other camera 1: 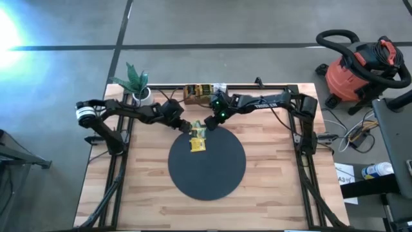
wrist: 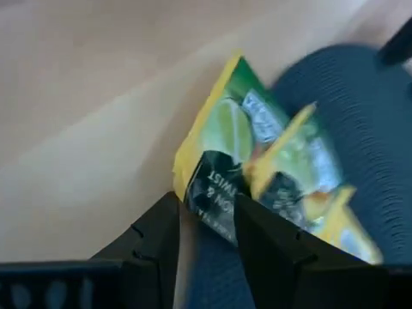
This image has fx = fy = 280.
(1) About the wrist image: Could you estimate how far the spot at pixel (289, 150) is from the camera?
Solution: 14.2 centimeters.
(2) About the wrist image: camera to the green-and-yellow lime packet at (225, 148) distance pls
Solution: 11.7 centimeters.
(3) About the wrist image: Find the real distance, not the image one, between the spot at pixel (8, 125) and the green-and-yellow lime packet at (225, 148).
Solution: 7.9 centimeters.
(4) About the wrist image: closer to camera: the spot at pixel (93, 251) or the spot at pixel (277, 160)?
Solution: The spot at pixel (93, 251).
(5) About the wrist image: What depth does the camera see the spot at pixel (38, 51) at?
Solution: 9.2 centimeters.
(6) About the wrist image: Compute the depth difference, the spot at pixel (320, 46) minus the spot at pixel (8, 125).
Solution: 10.2 centimeters.
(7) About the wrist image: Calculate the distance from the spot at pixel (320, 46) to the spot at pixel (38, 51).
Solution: 16.7 centimeters.
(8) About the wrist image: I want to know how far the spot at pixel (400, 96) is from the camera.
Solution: 24.1 centimeters.
